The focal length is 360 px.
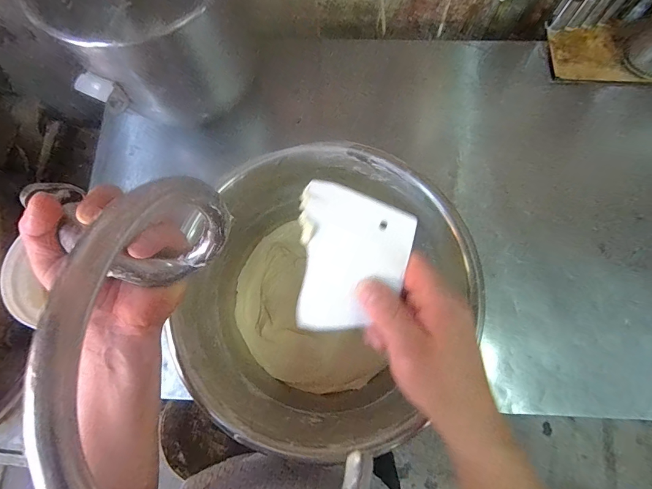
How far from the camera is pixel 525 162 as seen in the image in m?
1.026

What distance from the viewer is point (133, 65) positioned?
0.584 meters

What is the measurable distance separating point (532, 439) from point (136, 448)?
5.622ft

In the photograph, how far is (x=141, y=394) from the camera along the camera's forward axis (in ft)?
0.966

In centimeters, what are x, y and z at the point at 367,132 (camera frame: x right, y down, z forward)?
(13.4, -36.3, 115.8)

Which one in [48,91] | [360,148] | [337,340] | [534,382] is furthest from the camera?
[48,91]

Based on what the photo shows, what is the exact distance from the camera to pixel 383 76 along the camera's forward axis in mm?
1032

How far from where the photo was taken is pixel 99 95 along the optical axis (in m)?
0.576

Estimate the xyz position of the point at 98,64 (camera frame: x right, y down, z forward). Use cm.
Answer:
(-35.4, -28.1, 55.0)

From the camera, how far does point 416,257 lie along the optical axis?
25.6 cm

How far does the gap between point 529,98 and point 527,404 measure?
2.545 ft

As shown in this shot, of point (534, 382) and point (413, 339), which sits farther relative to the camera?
point (534, 382)

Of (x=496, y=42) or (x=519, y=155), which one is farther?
(x=519, y=155)

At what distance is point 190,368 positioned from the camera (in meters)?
0.373

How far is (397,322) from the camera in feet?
0.814

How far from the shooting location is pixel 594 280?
0.692 m

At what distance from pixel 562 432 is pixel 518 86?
4.778 feet

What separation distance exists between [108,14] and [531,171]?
1.101 meters

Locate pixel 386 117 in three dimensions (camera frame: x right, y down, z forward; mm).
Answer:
(190, -399, 1124)

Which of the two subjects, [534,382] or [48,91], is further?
[48,91]

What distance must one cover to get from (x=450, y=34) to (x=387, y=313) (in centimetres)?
94.3

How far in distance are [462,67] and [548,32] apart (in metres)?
0.204

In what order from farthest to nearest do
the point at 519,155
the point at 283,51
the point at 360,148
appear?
the point at 519,155
the point at 283,51
the point at 360,148
